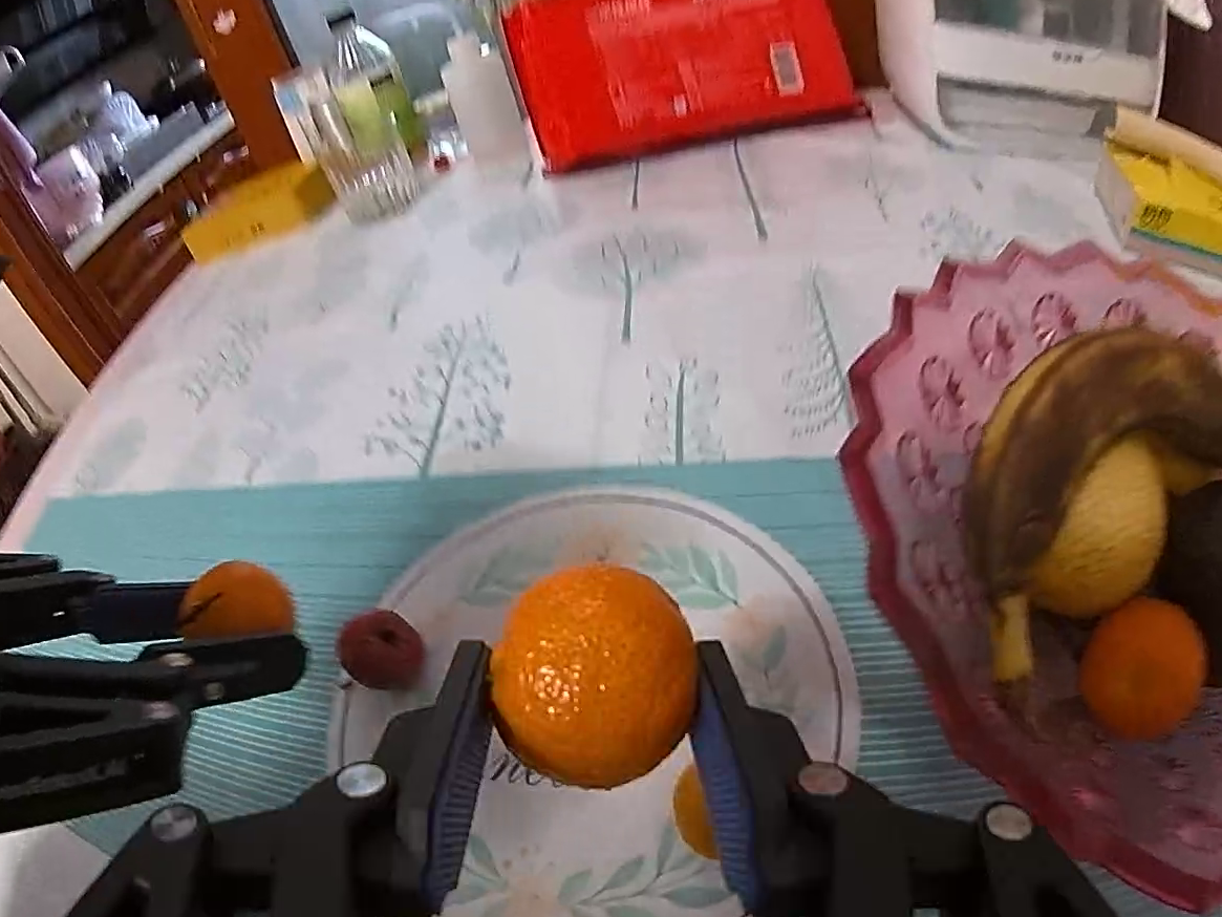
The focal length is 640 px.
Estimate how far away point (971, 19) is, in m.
0.322
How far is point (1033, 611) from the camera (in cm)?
19.0
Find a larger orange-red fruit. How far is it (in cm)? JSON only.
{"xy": [595, 656], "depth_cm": 10.0}
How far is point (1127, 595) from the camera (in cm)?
14.8
